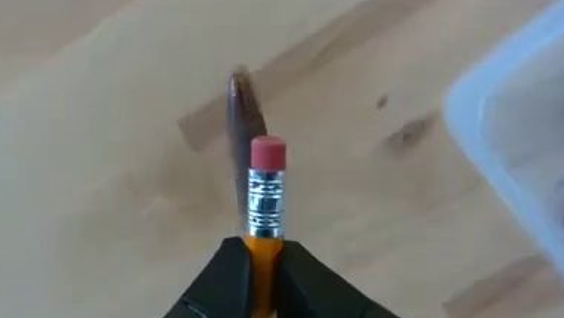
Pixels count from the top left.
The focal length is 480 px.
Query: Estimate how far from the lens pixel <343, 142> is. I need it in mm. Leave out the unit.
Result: 187
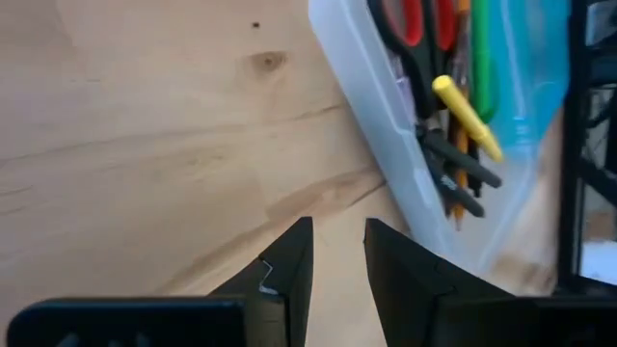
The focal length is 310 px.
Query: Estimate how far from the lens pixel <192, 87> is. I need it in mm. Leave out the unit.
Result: 123
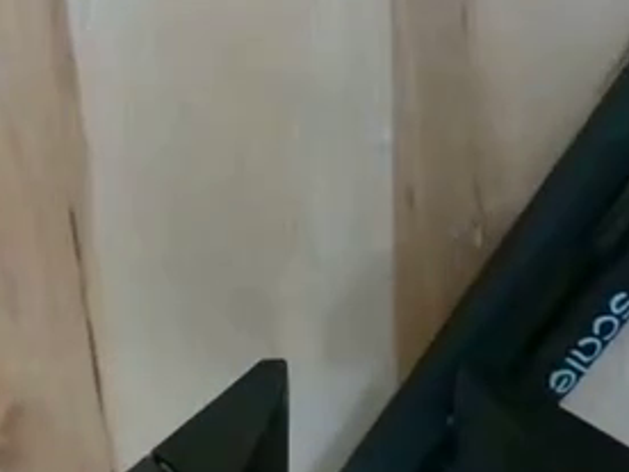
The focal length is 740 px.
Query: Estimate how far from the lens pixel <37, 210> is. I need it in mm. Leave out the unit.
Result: 110
